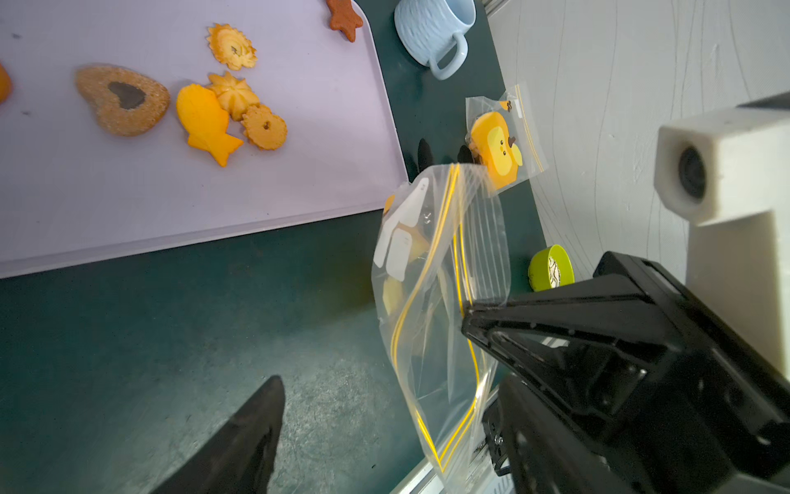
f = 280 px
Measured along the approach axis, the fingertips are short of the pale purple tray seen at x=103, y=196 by 0.125m.
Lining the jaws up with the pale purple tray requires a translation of 0.203m left and 0.024m up.
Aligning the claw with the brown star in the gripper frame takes 0.058m left and 0.157m up.
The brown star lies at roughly 0.344m from the camera.
